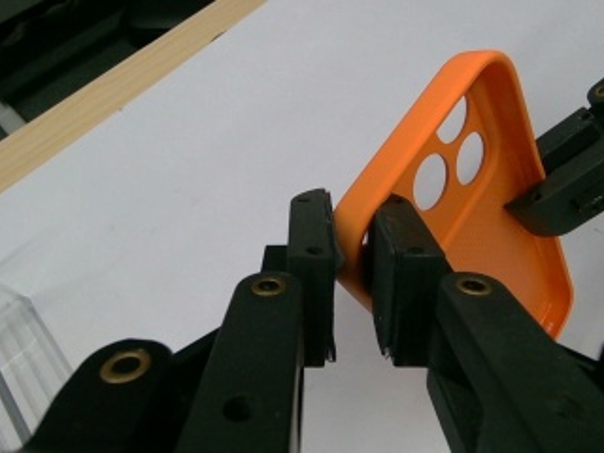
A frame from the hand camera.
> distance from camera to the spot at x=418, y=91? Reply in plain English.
341 millimeters.
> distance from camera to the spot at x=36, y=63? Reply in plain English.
1619 millimeters.
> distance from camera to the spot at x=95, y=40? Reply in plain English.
1657 millimeters.
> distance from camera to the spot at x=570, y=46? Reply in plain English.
345 millimeters.
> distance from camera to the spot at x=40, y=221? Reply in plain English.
322 millimeters.
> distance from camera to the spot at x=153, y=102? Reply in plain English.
380 millimeters.
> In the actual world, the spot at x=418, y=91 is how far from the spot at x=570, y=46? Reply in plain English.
Somewhere around 145 millimeters.
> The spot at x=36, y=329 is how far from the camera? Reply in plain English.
I'd say 269 millimeters.
